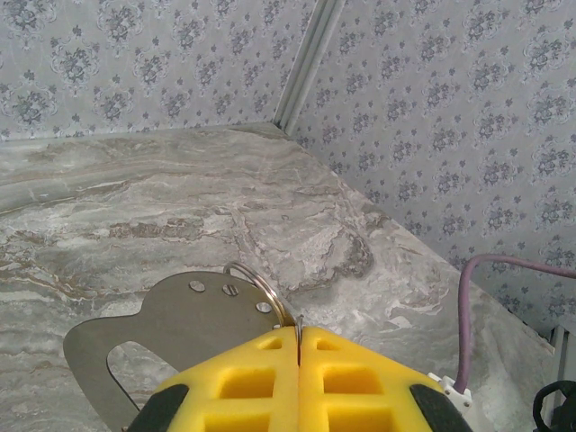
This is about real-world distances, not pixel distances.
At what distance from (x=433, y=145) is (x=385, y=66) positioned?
0.636 feet

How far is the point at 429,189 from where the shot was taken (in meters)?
0.73

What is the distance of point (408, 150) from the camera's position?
745 millimetres

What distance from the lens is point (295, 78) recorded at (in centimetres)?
84.9

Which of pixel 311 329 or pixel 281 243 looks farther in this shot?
pixel 281 243

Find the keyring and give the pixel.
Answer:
[253, 278]

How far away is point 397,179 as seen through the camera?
77.4 centimetres

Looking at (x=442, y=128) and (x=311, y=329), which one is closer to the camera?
(x=311, y=329)

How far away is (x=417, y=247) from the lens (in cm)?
65.8

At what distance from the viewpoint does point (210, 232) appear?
0.48 meters

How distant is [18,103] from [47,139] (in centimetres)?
5.5

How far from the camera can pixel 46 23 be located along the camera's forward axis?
0.45 m

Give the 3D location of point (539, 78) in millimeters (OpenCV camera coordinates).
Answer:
(409, -228, 577)

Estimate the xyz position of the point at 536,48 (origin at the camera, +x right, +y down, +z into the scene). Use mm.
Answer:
(399, -275, 570)

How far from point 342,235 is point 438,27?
16.99 inches

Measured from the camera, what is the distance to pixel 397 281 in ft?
1.82

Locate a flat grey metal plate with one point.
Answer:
(181, 325)

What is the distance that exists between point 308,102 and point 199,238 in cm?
53.5
